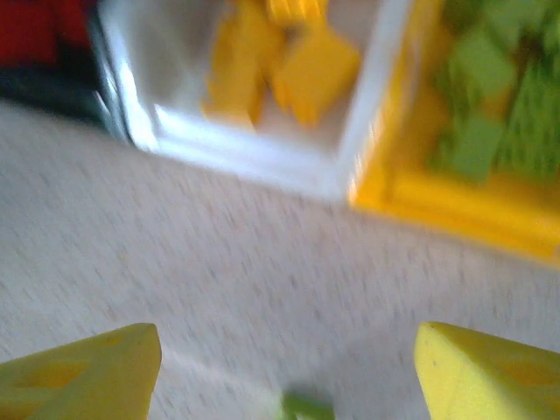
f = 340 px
The distance from the camera to pixel (297,208) is 209 mm.
Given pixel (508,206) and pixel (543,295), the farther one from the lens is pixel (543,295).
The photo places the yellow plastic bin at (455,208) at a depth of 164 mm.
From the camera's viewpoint, the farther of pixel (204,132) and pixel (250,229) is pixel (250,229).
The estimated depth of pixel (154,233) from the camera is 216 mm.
The camera is separated from pixel (507,26) by 170 mm.
Straight-line distance, the yellow plastic bin at (455,208) to pixel (250,229): 113 mm.
